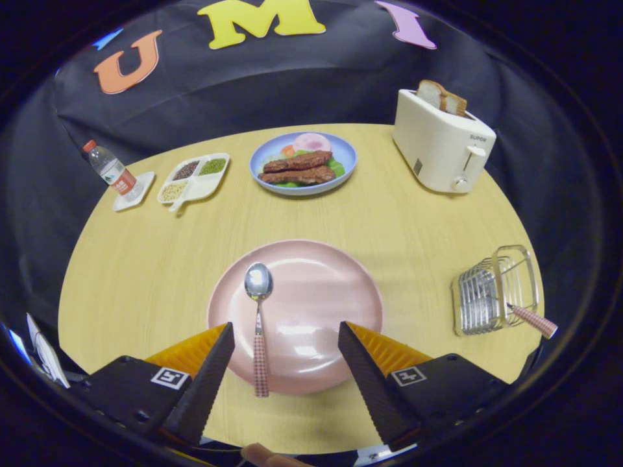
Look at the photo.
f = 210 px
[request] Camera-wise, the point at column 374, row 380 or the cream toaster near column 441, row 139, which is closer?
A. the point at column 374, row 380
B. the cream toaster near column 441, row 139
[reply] A
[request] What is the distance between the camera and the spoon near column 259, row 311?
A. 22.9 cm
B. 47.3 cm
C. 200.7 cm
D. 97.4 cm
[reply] A
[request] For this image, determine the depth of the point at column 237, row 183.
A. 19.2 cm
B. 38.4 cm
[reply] B
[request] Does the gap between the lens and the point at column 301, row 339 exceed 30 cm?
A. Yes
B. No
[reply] B
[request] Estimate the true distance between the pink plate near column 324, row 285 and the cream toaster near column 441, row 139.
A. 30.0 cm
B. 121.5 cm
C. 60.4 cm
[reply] A
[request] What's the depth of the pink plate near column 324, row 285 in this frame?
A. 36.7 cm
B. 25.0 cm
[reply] B
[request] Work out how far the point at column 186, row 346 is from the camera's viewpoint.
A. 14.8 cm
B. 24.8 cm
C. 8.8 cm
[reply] C
